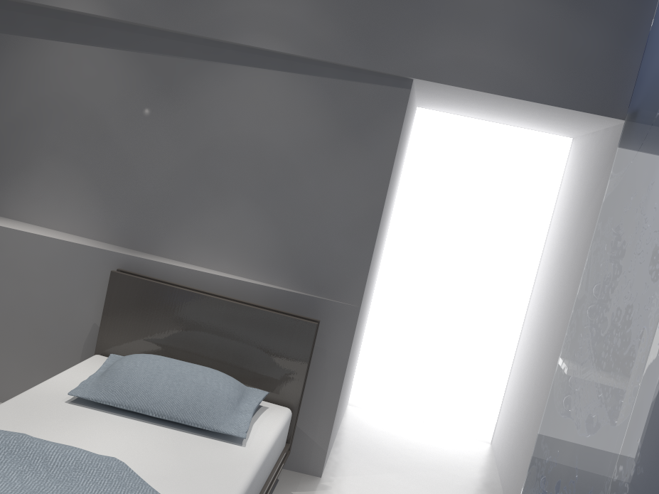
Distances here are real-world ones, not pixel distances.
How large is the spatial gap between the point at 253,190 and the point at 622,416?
1865 mm

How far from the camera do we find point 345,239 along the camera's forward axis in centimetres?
304

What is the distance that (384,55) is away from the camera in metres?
2.89

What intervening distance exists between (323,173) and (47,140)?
57.1 inches

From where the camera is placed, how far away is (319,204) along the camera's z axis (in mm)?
3038

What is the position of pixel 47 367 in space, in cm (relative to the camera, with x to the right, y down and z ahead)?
(-142, 61, 316)

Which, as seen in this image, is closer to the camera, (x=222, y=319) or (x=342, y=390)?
(x=222, y=319)

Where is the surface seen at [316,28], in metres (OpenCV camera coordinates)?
(-0.06, -1.01, 2.91)

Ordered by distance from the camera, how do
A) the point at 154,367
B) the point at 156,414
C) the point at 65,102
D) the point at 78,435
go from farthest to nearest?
1. the point at 65,102
2. the point at 154,367
3. the point at 156,414
4. the point at 78,435

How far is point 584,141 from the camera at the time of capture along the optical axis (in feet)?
11.6

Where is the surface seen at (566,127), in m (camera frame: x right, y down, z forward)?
(1.28, -0.65, 3.43)

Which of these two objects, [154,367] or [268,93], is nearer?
[154,367]

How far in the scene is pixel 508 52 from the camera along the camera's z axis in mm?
2820

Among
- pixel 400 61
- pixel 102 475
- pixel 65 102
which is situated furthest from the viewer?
pixel 65 102

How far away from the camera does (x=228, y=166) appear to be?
10.1ft

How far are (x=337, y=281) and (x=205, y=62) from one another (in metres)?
1.24

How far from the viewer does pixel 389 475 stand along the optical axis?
11.1ft

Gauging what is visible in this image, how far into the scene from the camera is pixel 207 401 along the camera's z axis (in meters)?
2.48

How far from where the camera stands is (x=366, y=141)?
2.97 m

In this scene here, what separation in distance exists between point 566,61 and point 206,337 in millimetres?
2049

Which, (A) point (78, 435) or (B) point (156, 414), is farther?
(B) point (156, 414)

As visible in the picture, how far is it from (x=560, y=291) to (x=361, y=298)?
3.47 feet

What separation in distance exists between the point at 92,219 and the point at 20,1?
1.14 meters
